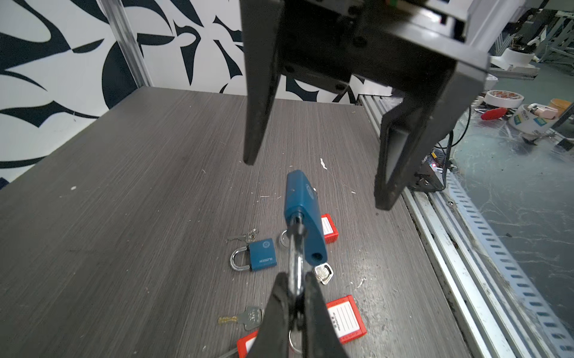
Question: What's the real length of the blue padlock @ 262,249, longest dimension? I need it in cm.
Answer: 6.5 cm.

Question: For the blue padlock @ 262,249, is its width over 2 cm?
Answer: Yes.

Question: Of the two, the key @ 252,317 and the blue padlock @ 262,249, which is closest to the camera?
Answer: The key.

